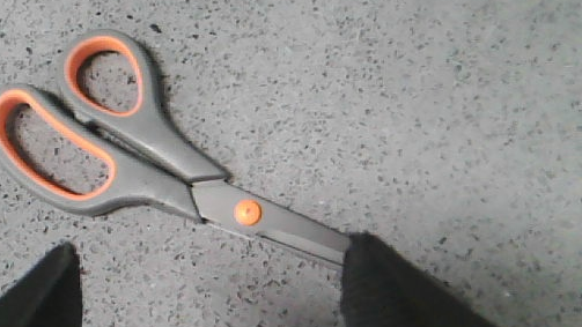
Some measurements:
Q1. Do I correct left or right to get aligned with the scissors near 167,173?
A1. Left

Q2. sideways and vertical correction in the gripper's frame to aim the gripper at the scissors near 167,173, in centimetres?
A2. 1.9 centimetres left, then 2.6 centimetres down

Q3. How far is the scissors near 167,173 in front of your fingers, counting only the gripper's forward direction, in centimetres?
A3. 10.8 centimetres

